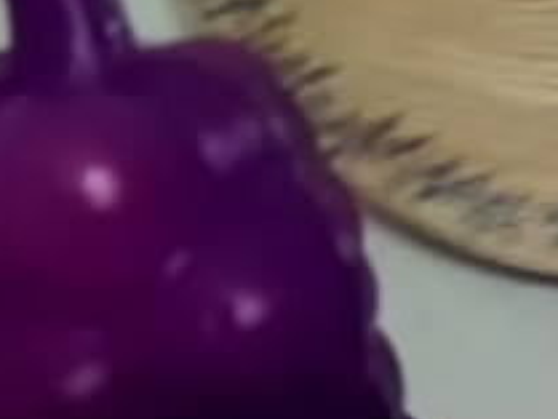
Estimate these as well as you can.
camera-to-point at (x=369, y=97) distance: 14 inches
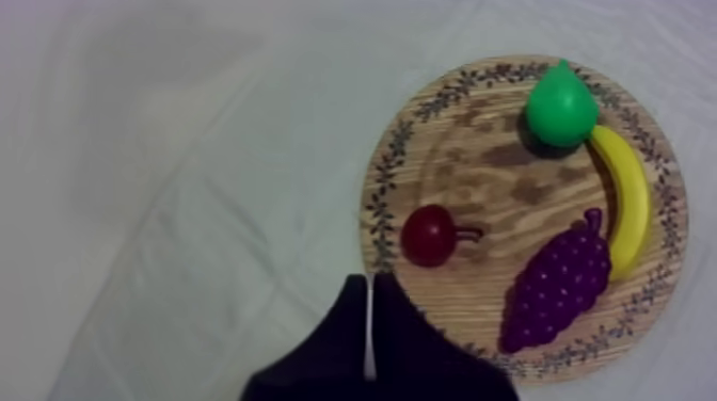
camera-to-point at (x=377, y=123) distance: 18 inches
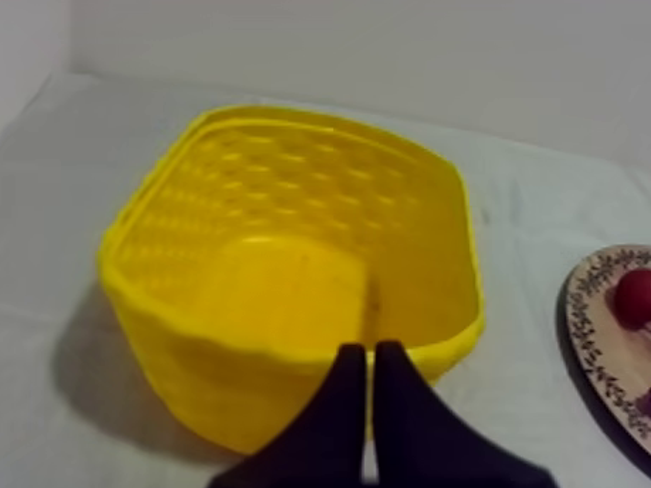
camera-to-point at (x=526, y=240) distance: 21 inches
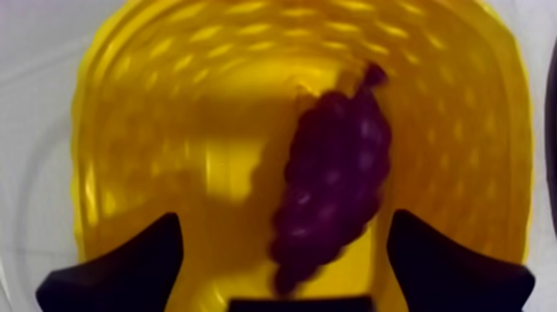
camera-to-point at (x=190, y=246) distance: 8 inches
